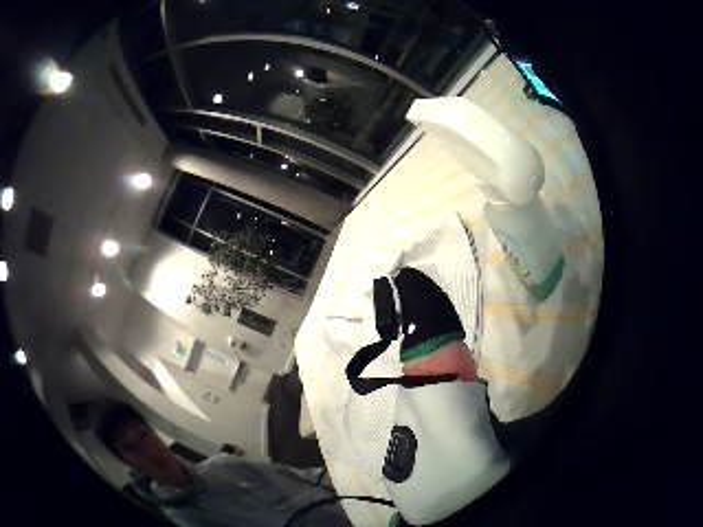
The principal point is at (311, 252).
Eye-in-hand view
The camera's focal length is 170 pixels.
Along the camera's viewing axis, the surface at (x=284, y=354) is 2.9 meters out.
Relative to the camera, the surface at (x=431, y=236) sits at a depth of 0.3 meters.
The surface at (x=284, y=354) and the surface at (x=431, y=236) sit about 3.4 meters from each other.
